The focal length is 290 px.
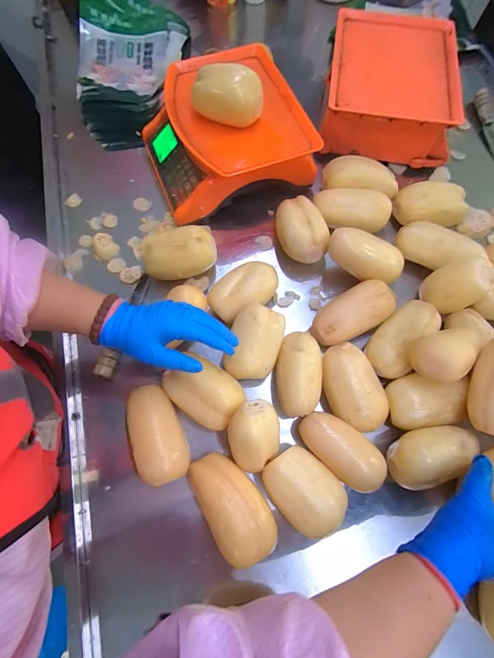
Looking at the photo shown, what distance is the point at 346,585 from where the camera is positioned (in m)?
0.28

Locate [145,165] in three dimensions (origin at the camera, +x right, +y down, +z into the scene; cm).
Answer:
(-21.8, -35.1, 63.4)

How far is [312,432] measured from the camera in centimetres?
40.9

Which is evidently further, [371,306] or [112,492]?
[112,492]

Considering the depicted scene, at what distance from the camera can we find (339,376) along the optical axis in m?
0.43

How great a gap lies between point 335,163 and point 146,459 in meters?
0.61

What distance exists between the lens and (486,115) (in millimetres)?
678

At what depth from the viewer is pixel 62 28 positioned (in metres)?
0.78

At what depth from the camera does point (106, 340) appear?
1.125 feet

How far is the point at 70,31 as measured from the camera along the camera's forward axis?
78.2cm

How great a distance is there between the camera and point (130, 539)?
22.45 inches

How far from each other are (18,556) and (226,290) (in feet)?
1.20

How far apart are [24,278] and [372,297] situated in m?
0.46

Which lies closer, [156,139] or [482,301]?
[482,301]

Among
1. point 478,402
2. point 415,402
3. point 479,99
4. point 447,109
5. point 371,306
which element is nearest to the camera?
point 478,402

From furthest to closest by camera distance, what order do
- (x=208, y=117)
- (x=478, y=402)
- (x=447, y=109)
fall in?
(x=447, y=109) → (x=208, y=117) → (x=478, y=402)

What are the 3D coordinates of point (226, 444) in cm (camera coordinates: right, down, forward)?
(-3.4, 19.5, 48.9)

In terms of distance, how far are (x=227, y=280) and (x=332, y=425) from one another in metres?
0.27

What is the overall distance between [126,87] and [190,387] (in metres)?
0.70

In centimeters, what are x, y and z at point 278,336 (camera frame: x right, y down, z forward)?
(4.8, 1.2, 44.3)

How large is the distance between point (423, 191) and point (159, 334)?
531mm

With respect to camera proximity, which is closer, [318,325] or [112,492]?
[318,325]

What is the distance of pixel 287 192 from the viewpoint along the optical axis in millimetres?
596
